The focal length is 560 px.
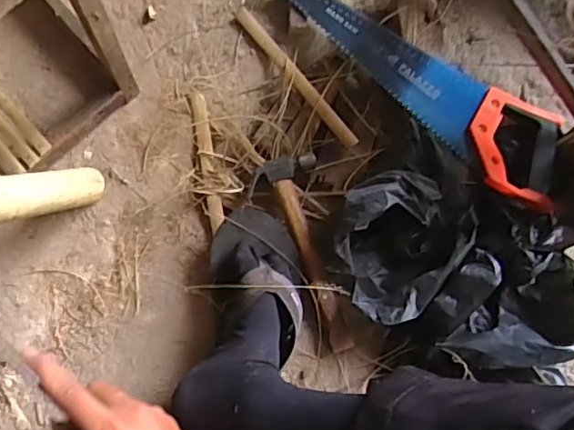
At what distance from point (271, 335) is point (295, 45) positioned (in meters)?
0.370

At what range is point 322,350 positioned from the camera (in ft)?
2.233

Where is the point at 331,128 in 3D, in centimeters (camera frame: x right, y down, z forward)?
(5.2, -10.6, 71.9)

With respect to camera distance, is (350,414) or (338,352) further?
(338,352)

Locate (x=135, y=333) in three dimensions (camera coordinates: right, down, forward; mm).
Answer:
(-192, 148, 674)

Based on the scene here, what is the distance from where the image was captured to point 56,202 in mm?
571

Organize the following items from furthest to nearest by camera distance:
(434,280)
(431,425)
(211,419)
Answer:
(434,280) → (211,419) → (431,425)

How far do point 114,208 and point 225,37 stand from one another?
26.0 cm

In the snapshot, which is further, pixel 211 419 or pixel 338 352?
pixel 338 352

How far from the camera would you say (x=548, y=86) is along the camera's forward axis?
78.0cm

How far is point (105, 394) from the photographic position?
0.387 metres

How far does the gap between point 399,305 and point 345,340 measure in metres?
0.083

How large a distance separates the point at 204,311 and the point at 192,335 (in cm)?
3.4

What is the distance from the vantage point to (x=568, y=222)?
2.220ft

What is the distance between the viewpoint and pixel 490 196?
0.688 meters

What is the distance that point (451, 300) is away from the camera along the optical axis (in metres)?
0.628

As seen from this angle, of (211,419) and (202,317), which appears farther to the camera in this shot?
(202,317)

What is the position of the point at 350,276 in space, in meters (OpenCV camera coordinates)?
(0.075, 0.077, 0.690)

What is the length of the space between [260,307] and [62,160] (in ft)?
1.010

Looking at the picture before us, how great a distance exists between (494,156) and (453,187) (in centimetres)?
6.6

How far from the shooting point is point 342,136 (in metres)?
0.716

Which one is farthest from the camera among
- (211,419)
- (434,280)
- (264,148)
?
(264,148)

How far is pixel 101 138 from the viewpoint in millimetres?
688
